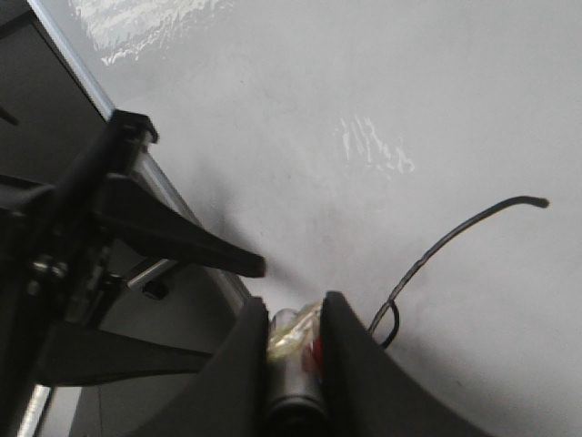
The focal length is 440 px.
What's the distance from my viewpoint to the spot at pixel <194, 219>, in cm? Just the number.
34.8
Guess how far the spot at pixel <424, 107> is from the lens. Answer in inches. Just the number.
8.5
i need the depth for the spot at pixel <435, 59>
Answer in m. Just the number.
0.212
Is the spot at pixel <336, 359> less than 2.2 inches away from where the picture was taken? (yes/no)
No.
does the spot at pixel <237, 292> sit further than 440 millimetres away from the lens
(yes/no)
No.
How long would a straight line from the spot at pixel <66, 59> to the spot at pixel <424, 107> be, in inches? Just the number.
19.0
